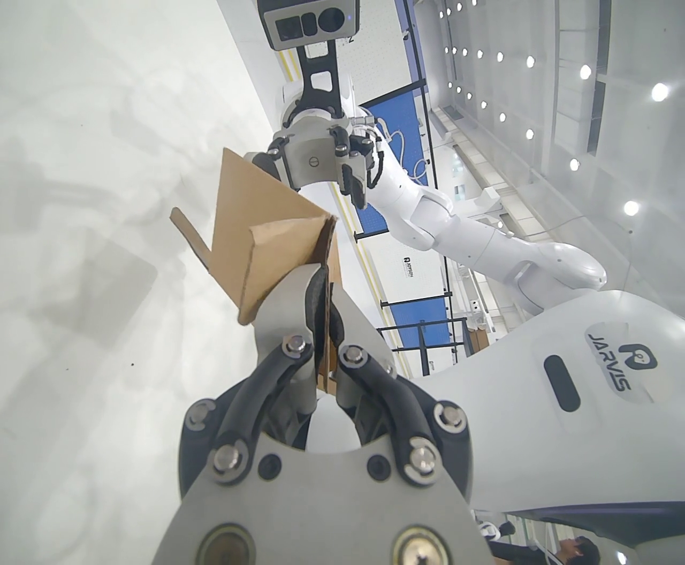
How much farther than the surface at (581,504) is the surface at (474,23) from the camera (millimeters)? No need to be exact.
Answer:
4223 millimeters.
Work out how far the surface at (181,390) is from the camera's viewpoint. Give it in millimeters. No need to be exact.
Answer:
274 millimeters.
Estimate how far from the lens the surface at (463,201) is. Give it in millimeters. No need to be exact.
Answer:
5508 millimeters.
Is the surface at (161,127) nearer to the point the photo was taken from than the surface at (397,311)?
Answer:
Yes.
So how far away from us is the surface at (358,127) in this picture (millimeters)? No need to be exact.
Answer:
274 millimeters.
